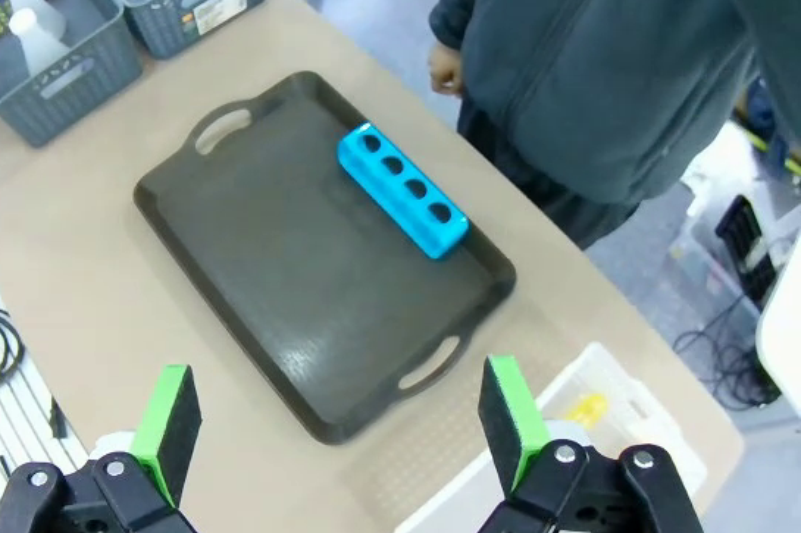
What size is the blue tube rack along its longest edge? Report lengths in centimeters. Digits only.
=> 17.4
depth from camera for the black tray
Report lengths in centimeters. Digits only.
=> 58.9
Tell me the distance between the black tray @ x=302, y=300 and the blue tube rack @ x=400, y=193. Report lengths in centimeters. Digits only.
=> 16.0
